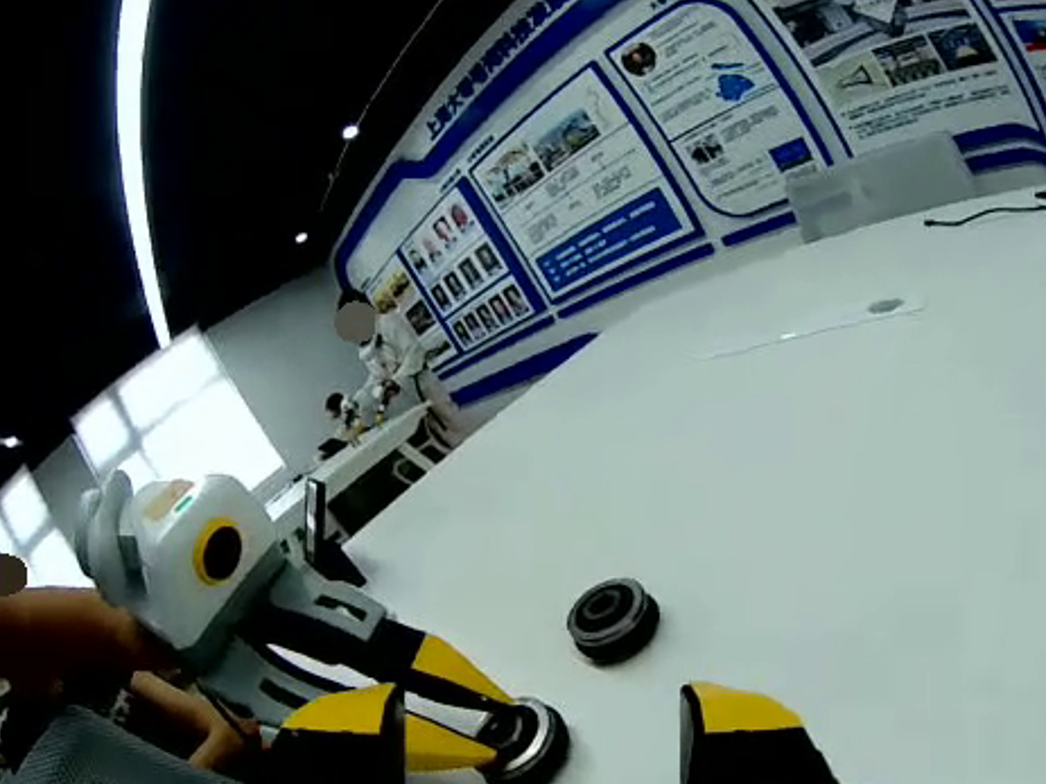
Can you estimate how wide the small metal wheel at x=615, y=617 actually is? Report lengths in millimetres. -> 41 millimeters wide.
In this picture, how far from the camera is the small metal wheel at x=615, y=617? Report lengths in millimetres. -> 209 millimeters or so.
